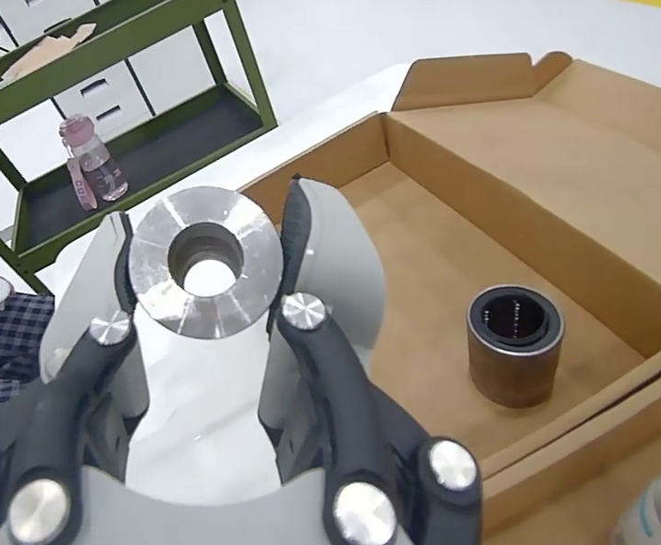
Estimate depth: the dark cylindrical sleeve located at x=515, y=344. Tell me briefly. The range from the camera to the dark cylindrical sleeve located at x=515, y=344 is 11.4 inches.
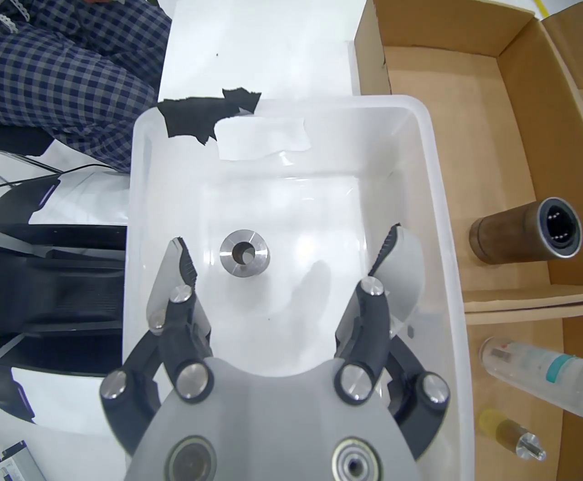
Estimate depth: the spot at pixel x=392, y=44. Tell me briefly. The range from the camera to the spot at pixel x=392, y=44 is 10.4 inches.
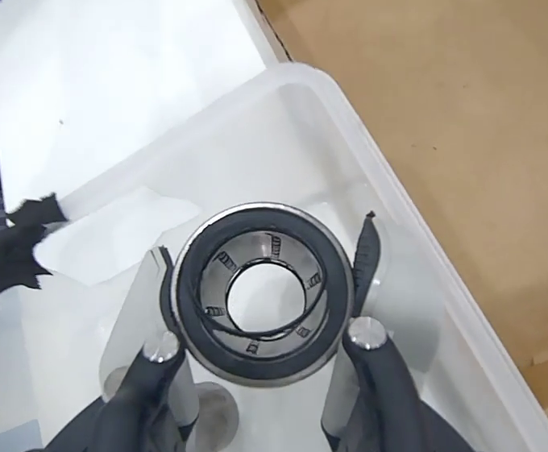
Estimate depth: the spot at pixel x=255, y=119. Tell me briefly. The range from the camera to the spot at pixel x=255, y=119 is 6.1 inches.
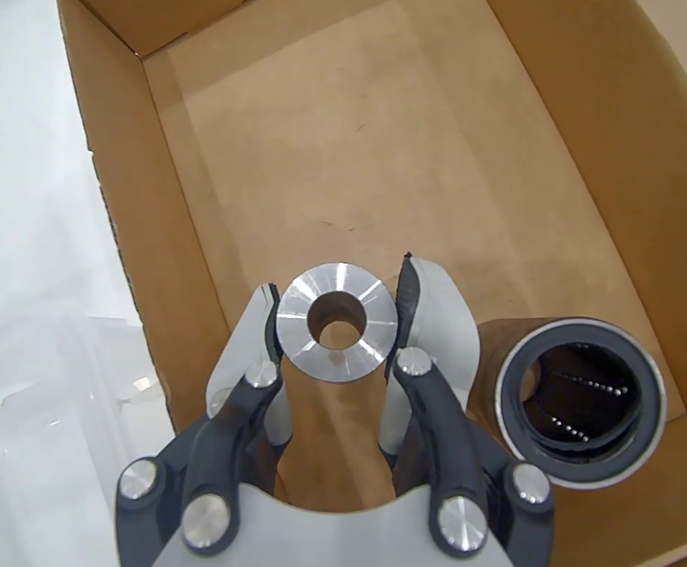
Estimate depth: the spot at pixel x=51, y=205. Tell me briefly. The range from the camera to the spot at pixel x=51, y=205 is 8.6 inches.
